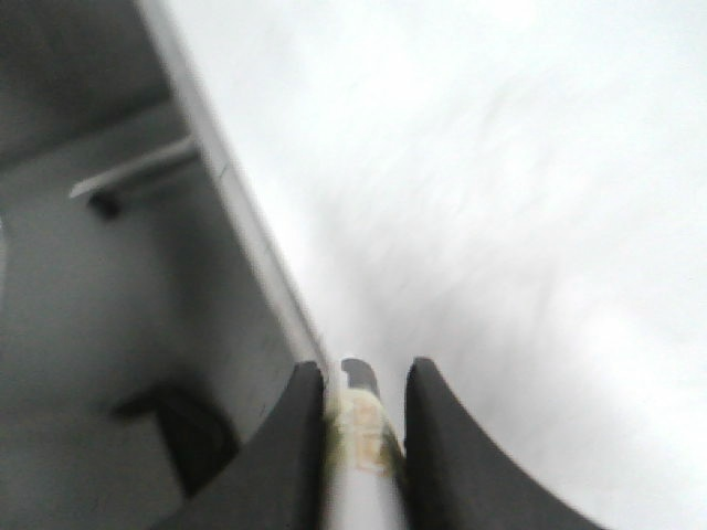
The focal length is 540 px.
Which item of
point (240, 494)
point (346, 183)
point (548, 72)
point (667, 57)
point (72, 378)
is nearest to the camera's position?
point (240, 494)

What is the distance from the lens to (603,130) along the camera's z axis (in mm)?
217

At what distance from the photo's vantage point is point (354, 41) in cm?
29.1

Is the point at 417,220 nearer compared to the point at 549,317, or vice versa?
the point at 549,317

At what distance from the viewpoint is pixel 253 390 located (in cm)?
116.8

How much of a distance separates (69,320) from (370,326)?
117.2 centimetres

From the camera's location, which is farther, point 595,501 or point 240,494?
point 595,501

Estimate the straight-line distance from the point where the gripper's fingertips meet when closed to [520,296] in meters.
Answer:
0.146

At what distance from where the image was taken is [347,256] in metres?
0.304

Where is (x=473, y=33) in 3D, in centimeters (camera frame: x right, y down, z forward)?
(5.3, -10.0, 24.8)

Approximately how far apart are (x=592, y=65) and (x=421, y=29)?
8.5 centimetres

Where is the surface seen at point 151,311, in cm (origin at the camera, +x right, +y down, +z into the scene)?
(-47.5, 13.5, 125.3)

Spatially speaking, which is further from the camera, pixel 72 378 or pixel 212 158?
pixel 72 378

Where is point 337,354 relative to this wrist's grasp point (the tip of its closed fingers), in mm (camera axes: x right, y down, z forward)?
(-13, 27, 196)

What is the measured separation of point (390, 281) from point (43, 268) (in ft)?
4.156

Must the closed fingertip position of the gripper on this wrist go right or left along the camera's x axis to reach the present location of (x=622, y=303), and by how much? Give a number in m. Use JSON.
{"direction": "right", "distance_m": 0.105}

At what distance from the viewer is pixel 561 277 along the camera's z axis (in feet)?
0.761

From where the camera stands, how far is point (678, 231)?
204 mm

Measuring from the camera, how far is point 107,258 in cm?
130.2

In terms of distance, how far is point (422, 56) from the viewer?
0.871 feet

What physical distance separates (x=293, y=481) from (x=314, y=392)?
1.04 inches

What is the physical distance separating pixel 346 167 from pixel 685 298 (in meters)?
0.174

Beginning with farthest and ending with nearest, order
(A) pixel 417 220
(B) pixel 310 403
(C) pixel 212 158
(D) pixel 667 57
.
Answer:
1. (C) pixel 212 158
2. (A) pixel 417 220
3. (D) pixel 667 57
4. (B) pixel 310 403

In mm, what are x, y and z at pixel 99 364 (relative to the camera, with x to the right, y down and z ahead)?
(-580, 251, 1226)

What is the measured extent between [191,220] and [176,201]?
64mm

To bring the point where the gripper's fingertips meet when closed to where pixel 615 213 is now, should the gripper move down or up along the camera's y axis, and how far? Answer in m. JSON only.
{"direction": "up", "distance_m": 0.048}

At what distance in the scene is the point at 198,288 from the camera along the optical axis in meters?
1.248
